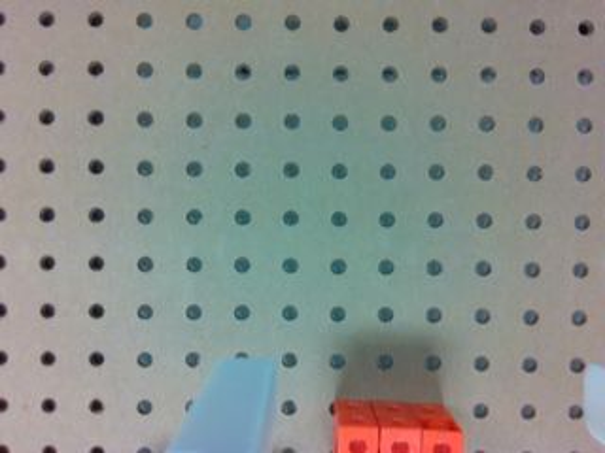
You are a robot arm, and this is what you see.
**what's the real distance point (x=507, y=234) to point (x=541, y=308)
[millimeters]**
around 43 mm

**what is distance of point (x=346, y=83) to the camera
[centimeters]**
around 30.4 cm

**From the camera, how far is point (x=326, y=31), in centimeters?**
around 30.2 cm

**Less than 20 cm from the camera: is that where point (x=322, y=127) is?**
no

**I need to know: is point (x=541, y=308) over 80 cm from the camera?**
no

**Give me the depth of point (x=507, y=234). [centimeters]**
around 30.7 cm

